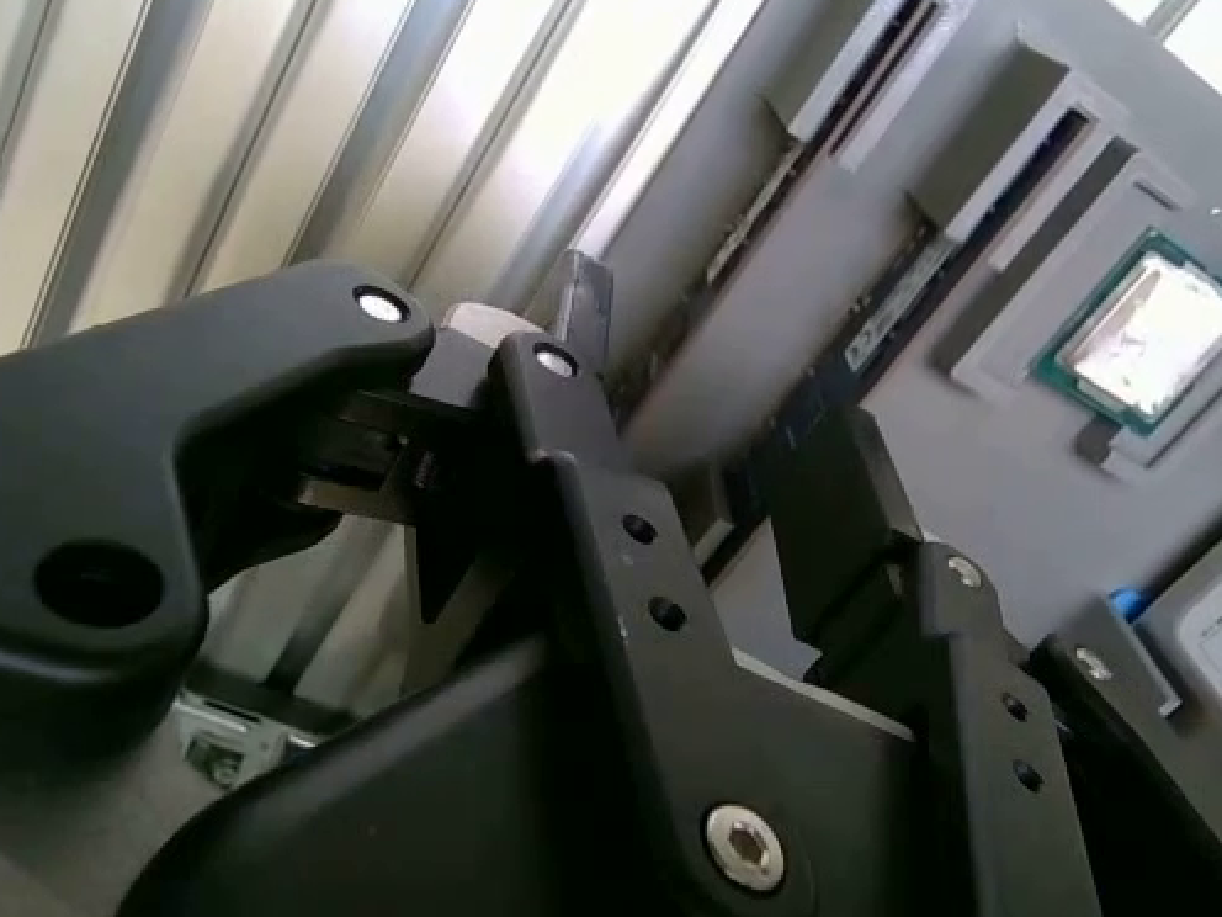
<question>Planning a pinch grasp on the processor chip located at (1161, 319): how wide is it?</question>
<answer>Approximately 3.6 centimeters.</answer>
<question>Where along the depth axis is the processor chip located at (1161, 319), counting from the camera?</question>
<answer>The camera is 20.3 centimeters from the processor chip located at (1161, 319).</answer>
